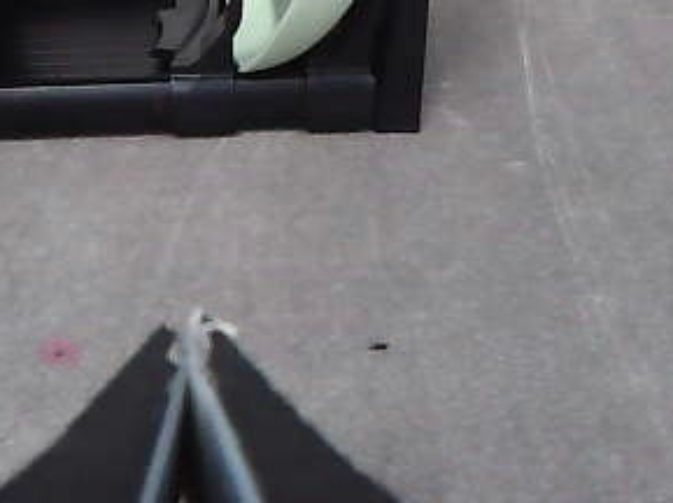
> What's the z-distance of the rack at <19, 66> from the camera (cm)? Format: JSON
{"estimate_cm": 40.3}
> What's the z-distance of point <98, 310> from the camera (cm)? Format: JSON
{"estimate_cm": 30.4}
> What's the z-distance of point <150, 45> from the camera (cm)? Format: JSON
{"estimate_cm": 41.9}
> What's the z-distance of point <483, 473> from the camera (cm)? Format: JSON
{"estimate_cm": 26.7}
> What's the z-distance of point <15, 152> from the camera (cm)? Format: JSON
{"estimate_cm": 36.5}
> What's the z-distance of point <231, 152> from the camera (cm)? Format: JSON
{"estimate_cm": 36.9}
